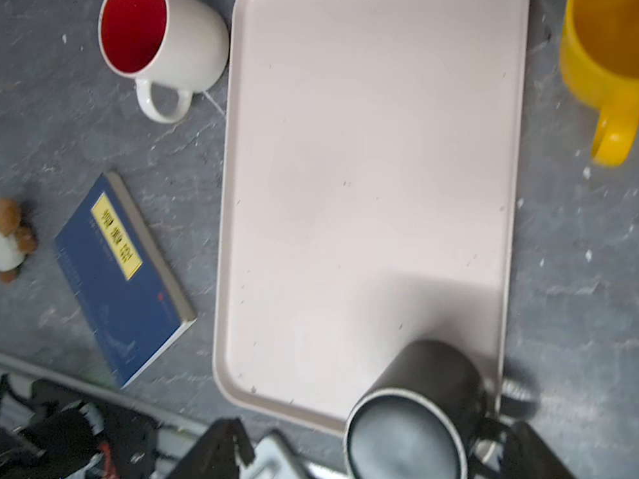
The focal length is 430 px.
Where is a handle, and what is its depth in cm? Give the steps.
Location: (623, 110)
Edge pixels: (606, 165), (628, 87)
Size in pixels = sqrt((628 - 606)^2 + (165 - 87)^2) = 81 px
Actual size: about 4.4 cm
Depth = focal length * actual size / size in pixels = 430 * 4.4 / 81 = 23.4 cm
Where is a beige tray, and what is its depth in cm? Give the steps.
Location: (378, 51)
Edge pixels: (224, 178), (514, 194)
Size in pixels = sqrt((514 - 224)^2 + (194 - 178)^2) = 290 px
Actual size: about 27.1 cm
Depth = focal length * actual size / size in pixels = 430 * 27.1 / 290 = 40.2 cm
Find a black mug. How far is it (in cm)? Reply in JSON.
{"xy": [417, 424], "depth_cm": 26.1}
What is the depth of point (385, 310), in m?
0.373
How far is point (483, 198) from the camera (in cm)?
34.4
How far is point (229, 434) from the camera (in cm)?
9.2
